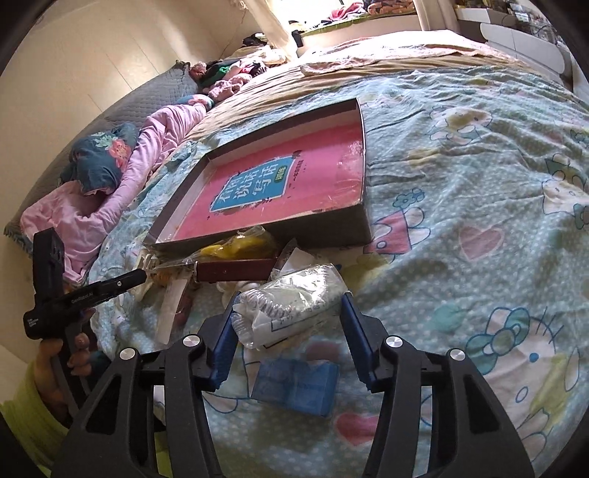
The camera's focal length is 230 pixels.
What is the direct line distance between pixel (106, 207) and pixel (341, 362)? I need it in centimeters.
Answer: 82.3
What's the z-distance of pixel (246, 351) from the camera? I need it in centimeters.
Answer: 14.9
Which is at less depth: pixel (265, 267) or pixel (143, 211)?
Answer: pixel (265, 267)
Find the depth of pixel (106, 207). I need it in centimeters.
Answer: 57.0
